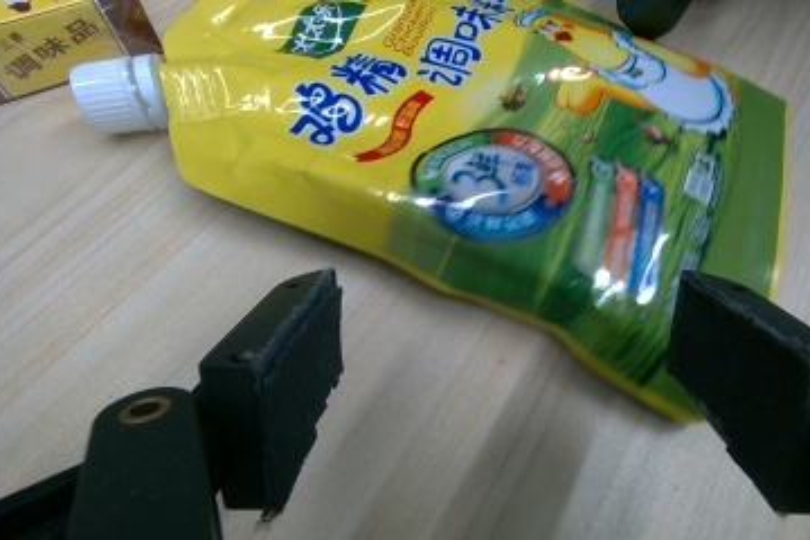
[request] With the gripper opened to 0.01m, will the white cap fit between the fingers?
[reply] no
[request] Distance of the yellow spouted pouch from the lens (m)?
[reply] The depth is 0.133m.
